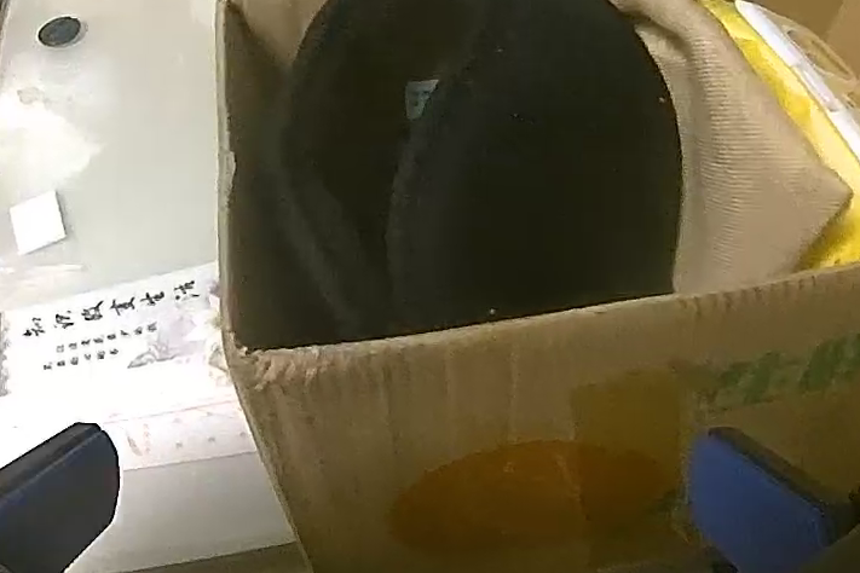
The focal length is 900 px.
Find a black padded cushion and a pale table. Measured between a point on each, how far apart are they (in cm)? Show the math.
Black padded cushion: at (488, 137), depth: about 22.4 cm
Pale table: at (16, 149), depth: about 50.6 cm
Difference across the image: about 25.7 cm
Depth difference = 50.6 - 22.4 = 28.2 cm
Total distance = sqrt(difference across the image^2 + depth difference^2) = sqrt(25.7^2 + 28.2^2) = 38.2 cm
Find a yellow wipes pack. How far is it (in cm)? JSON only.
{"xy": [850, 137], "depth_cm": 24.3}
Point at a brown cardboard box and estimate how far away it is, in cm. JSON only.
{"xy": [657, 403], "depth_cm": 22.1}
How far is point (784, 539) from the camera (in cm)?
10.0
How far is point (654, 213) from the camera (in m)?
0.249
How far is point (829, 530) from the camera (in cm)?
9.2
